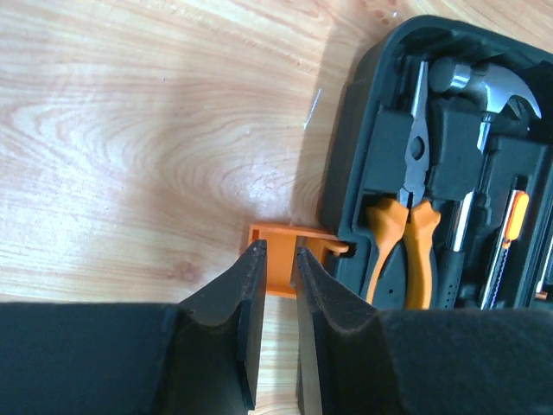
Would a person carrying the black tool case at pixel (367, 157) over to the hammer at pixel (488, 84) have to move it toward the right or the left side of the photo? -> right
For the pliers at pixel (409, 218) to reach the location of the black tool case at pixel (367, 157), what distances along the camera's left/right, up/down and forward/back are needed? In millimeters, please. -> left by 31; up by 28; back by 30
With the black tool case at pixel (367, 157) as the reference, is the hammer at pixel (488, 84) down or up on screen? -> up
